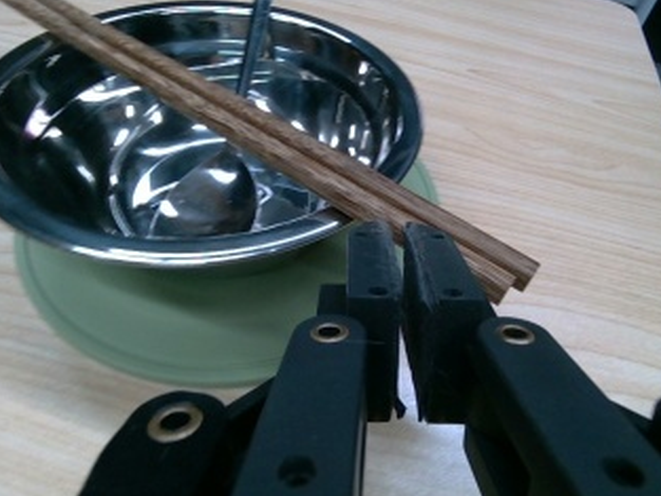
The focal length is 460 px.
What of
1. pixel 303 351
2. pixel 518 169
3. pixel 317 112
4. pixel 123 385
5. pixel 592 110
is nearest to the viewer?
pixel 303 351

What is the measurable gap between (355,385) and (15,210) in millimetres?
98

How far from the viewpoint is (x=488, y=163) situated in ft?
0.712

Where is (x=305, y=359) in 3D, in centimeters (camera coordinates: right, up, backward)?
(-0.3, -1.6, -6.6)

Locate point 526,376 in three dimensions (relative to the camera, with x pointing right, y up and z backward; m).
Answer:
(0.026, -0.017, -0.060)

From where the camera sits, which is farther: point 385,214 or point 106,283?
point 106,283

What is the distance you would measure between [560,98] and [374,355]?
9.71 inches

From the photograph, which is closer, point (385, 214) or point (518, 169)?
point (385, 214)

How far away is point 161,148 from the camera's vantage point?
0.589 feet

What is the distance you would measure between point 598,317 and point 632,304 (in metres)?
0.017

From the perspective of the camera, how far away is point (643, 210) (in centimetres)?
20.3

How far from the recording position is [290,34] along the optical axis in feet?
0.616

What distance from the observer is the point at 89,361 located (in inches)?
5.65

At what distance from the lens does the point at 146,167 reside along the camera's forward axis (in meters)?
0.176

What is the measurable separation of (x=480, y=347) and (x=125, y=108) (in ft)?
0.526

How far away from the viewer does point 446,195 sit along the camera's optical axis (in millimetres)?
200

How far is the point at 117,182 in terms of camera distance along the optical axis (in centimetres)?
16.9
